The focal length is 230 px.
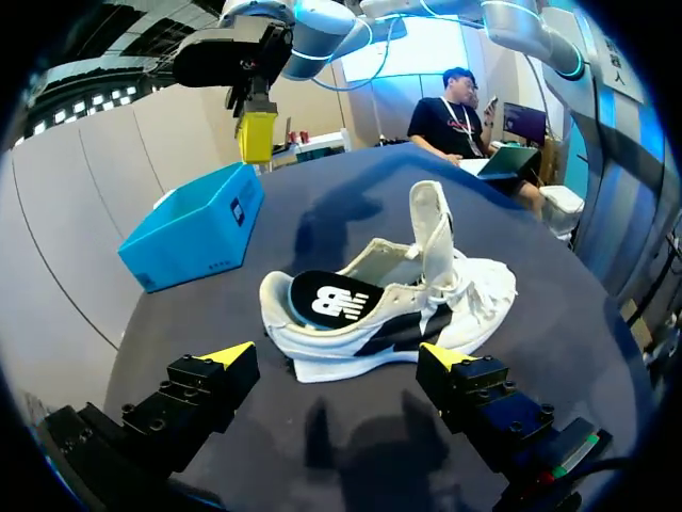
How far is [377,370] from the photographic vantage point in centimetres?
22.3

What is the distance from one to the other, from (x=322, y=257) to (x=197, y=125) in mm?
2595

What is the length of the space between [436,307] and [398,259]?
59 millimetres

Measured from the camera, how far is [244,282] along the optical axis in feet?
1.24

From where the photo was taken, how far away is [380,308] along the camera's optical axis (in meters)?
0.17

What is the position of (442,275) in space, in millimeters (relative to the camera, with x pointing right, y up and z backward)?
(84, -12, -168)

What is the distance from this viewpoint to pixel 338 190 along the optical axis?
60.0 centimetres

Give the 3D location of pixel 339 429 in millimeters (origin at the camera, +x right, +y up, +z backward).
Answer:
(0, -167, -179)

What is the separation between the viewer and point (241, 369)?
0.09 m

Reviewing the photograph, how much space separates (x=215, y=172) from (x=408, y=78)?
1.89m

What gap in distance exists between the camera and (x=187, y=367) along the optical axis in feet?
0.21

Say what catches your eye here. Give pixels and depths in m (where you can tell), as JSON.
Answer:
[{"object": "tongue", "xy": [433, 219]}, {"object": "dark insole", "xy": [325, 303], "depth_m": 0.194}]

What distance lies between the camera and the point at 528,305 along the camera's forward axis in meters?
0.23

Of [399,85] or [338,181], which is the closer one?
[338,181]

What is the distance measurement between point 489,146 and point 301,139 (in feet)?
4.68

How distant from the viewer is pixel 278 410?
0.665 ft

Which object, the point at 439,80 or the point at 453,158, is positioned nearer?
the point at 453,158

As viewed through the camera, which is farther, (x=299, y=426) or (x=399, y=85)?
(x=399, y=85)
